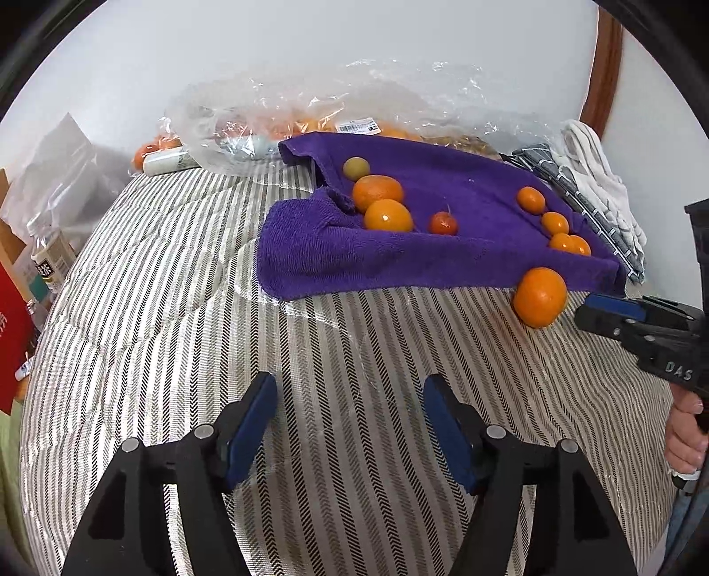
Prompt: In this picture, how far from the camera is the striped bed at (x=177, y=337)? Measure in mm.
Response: ~129 millimeters.

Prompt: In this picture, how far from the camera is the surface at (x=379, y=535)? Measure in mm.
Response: ~81 millimeters.

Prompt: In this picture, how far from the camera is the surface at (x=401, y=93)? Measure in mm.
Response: ~316 millimeters.

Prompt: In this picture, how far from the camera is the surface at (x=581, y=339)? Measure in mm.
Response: ~162 millimeters.

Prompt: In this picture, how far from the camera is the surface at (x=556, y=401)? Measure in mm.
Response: ~128 millimeters.

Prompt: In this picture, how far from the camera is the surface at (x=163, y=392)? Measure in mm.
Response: ~108 millimeters.

